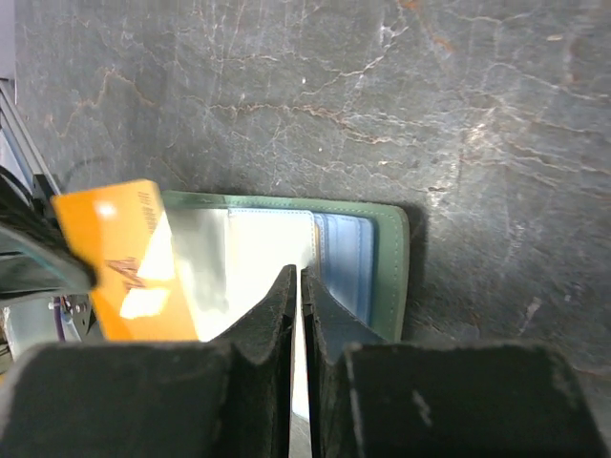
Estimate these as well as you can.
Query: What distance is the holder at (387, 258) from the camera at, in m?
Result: About 0.131 metres.
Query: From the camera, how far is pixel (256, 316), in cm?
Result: The camera is 9.4 centimetres from pixel (256, 316).
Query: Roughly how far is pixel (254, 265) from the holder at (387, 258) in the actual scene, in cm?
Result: Straight line: 6.9 centimetres.
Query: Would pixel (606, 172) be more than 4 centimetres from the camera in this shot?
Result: yes
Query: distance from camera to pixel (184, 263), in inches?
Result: It's roughly 8.8 inches from the lens.
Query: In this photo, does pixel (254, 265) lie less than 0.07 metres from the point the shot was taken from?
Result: no
